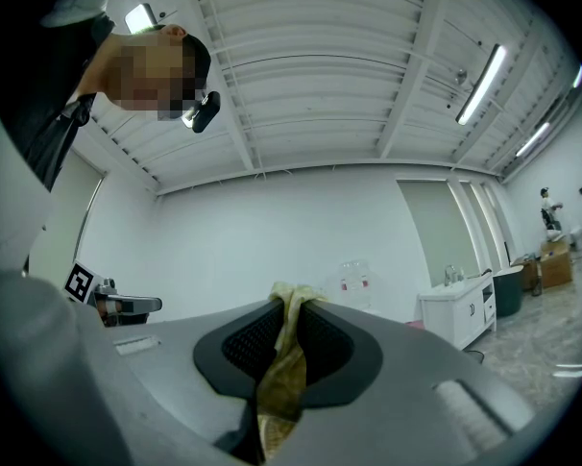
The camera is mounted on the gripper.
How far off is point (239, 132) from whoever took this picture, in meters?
1.397 m

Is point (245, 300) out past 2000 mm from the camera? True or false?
false

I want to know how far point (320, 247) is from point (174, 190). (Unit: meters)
2.527 m

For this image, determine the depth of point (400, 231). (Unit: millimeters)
1561 mm

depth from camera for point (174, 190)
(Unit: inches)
81.7 in

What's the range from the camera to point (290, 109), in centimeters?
130.9 cm

